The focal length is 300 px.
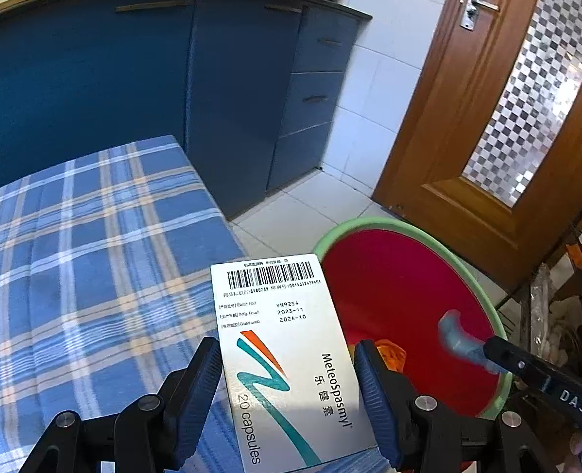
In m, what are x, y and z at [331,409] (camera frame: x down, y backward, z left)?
(0.062, -0.094, -0.015)

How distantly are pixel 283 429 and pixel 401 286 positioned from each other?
1.086ft

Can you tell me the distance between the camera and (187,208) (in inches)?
10.78

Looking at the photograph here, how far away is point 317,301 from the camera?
12.1 cm

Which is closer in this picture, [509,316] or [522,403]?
[522,403]

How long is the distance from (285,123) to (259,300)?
0.966 meters

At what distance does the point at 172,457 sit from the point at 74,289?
18.8cm

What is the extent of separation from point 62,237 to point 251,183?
848 mm

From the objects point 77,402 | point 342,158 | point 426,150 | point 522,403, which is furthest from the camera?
point 342,158

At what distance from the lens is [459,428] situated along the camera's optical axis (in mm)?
58

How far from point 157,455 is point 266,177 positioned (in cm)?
108.8

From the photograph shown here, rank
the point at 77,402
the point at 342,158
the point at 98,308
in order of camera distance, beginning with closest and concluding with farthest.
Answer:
the point at 77,402, the point at 98,308, the point at 342,158

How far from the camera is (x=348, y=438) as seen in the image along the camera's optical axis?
0.087 metres

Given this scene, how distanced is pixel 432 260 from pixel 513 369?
0.208m

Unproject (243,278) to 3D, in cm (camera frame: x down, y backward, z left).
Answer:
(1.7, -12.4, 2.0)

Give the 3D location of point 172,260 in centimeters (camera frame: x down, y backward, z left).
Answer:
(1.8, -22.5, 9.5)

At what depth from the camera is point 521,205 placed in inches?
35.83

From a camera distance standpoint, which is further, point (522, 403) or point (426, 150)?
point (426, 150)

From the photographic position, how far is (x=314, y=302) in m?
0.120

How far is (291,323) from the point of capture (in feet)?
0.371

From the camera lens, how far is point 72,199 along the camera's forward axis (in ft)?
0.840

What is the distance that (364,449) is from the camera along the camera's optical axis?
0.084 metres
